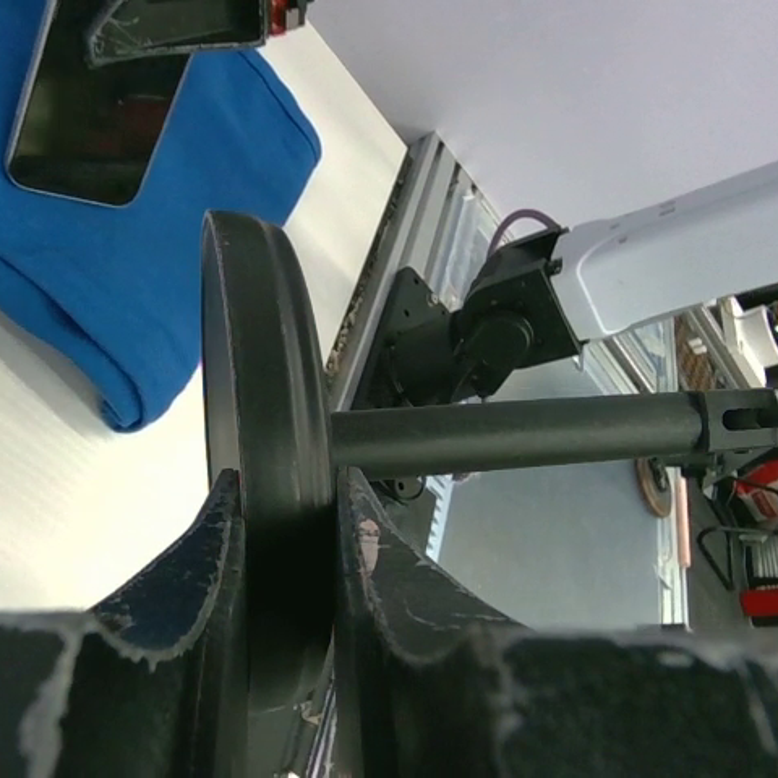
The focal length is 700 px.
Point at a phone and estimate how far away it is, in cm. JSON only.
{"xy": [94, 109], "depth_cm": 32.7}
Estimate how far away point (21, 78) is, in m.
0.34
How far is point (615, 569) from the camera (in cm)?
72.1
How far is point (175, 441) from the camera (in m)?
0.37
